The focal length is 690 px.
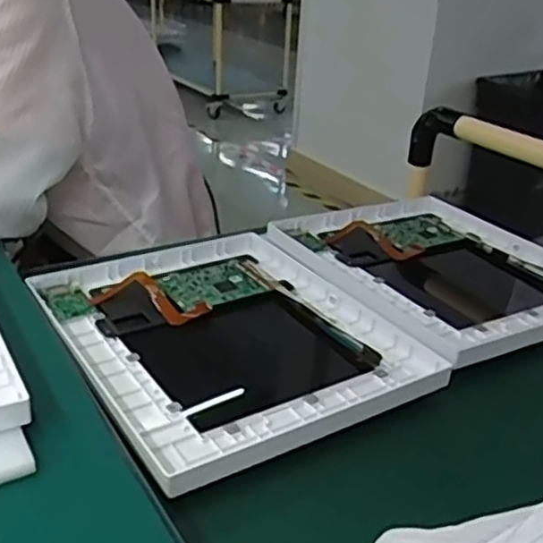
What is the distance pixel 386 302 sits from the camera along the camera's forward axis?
640mm

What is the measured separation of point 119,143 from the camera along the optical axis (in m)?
0.81

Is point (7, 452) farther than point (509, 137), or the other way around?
point (509, 137)

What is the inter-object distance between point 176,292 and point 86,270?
0.09 meters

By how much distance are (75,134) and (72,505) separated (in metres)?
0.48

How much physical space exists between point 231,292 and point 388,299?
150 millimetres

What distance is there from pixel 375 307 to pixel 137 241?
1.165 feet

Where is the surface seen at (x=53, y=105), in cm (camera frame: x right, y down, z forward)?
(-23.0, -17.5, 72.7)

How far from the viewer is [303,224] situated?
811mm

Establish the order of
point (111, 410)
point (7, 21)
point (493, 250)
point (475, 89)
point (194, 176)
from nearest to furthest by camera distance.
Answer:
point (111, 410) < point (7, 21) < point (493, 250) < point (194, 176) < point (475, 89)

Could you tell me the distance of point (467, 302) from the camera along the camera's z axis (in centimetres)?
91.2

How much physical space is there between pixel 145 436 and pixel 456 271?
1.940ft

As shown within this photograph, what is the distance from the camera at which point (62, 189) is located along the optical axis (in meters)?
0.81

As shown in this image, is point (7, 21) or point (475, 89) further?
point (475, 89)

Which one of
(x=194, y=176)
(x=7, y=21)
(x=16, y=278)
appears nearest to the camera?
(x=16, y=278)

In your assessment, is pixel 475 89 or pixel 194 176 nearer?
pixel 194 176

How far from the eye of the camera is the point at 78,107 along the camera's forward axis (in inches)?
29.84

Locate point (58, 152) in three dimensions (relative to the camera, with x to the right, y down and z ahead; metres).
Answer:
(-0.226, -0.126, 0.733)

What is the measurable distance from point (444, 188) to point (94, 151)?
2.28 meters

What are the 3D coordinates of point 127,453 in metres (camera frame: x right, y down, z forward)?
(-0.091, 0.115, 0.428)

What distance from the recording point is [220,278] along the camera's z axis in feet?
2.20

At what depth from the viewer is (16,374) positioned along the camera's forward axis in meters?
0.45

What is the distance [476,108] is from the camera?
8.757 ft
